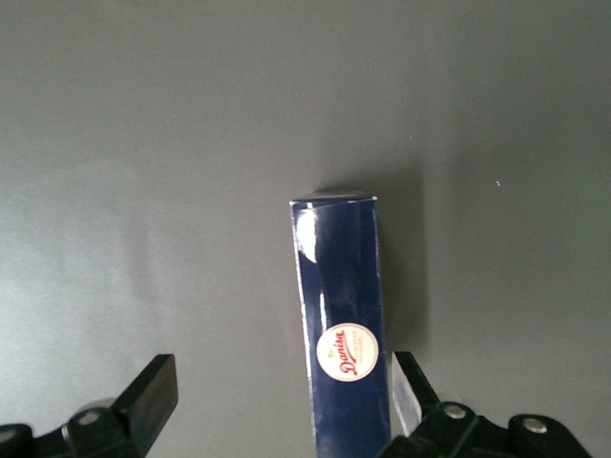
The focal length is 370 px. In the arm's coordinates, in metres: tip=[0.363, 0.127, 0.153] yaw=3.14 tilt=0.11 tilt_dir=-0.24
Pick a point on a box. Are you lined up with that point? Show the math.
Box: pixel (344, 316)
Where the gripper would land: (312, 271)
Error right in the image ≈ 0.028 m
Error up in the image ≈ 0.009 m (measured in the arm's xy plane; from this camera angle, the point appears below the landing spot)
Image right, in the arm's axes = (cos(yaw), sin(yaw)) = (cos(3.14), sin(3.14)) = (-1.000, 0.002)
Image up, in the arm's axes = (-sin(yaw), cos(yaw)) = (-0.002, -1.000)
Move = error right · image right + error up · image up = 0.028 · (-1.000, 0.002) + 0.009 · (-0.002, -1.000) = (-0.028, -0.009) m
New position = tip + move = (0.363, 0.127) + (-0.028, -0.009) = (0.335, 0.118) m
Length of the move = √((-0.028)² + (-0.009)²) = 0.029 m
Lined up (within 0.02 m)? 0.029 ≥ 0.02, so no
